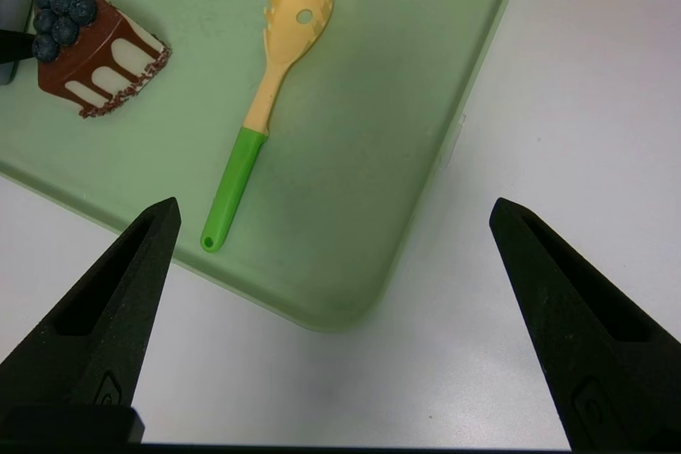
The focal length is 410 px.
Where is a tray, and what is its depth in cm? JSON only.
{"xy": [369, 106], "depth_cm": 23.4}
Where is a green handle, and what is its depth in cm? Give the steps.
Location: (251, 139)
Opposite edges: (205, 250), (254, 131)
Size in pixels = sqrt((254 - 205)^2 + (250 - 131)^2) = 129 px
Real size ≈ 7.7 cm
Distance = focal length * real size / size in pixels = 410 * 7.7 / 129 = 24.5 cm
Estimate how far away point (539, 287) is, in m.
0.093
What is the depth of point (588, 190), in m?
0.205
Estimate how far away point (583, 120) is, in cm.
20.7
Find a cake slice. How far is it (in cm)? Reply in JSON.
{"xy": [100, 55], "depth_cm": 23.7}
